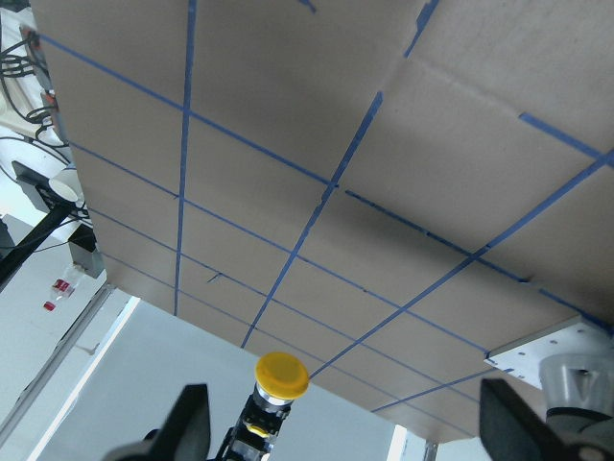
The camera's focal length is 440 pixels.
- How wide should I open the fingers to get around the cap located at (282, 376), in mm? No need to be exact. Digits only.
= 47
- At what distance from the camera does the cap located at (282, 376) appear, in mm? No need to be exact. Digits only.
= 386
